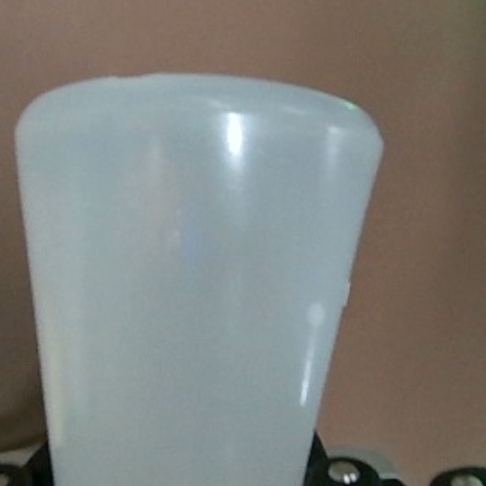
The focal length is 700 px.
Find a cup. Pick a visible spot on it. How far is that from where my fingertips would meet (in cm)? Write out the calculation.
Where the fingertips would meet: pixel (193, 411), depth ≈ 16.4 cm
Cup: pixel (196, 201), depth ≈ 10.7 cm
Ahead = object depth − fingertip depth = 10.7 − 16.4 = -5.7 cm
Right of the fingertips ≈ 0.4 cm
Down from the fingertips ≈ -5.3 cm
Total distance = √(ahead² + right² + down²) = √((-5.7)² + 0.4² + (-5.3)²) = 7.8 cm
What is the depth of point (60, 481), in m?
0.122
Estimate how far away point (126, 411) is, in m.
0.112
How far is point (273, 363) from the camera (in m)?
0.113
